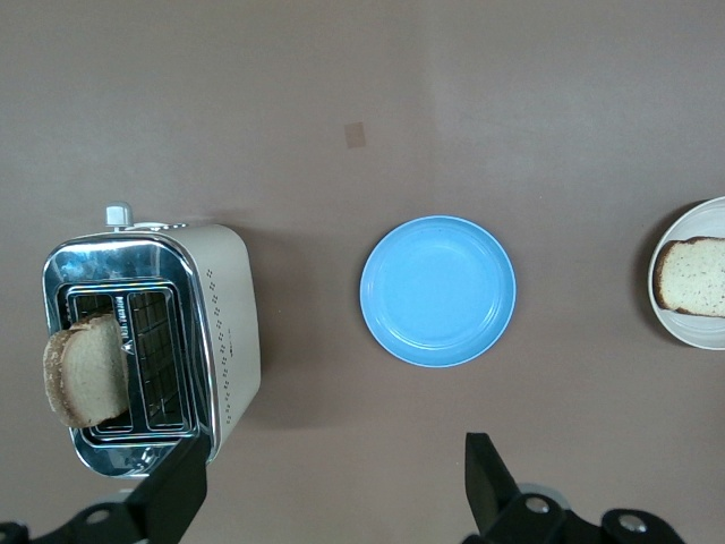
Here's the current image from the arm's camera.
Should a stitched panorama frame go on the left or right edge to reveal more space on the side of the gripper opposite the toaster?
right
Sharing only one half of the picture, left or right, which half would mostly show the toaster?
left
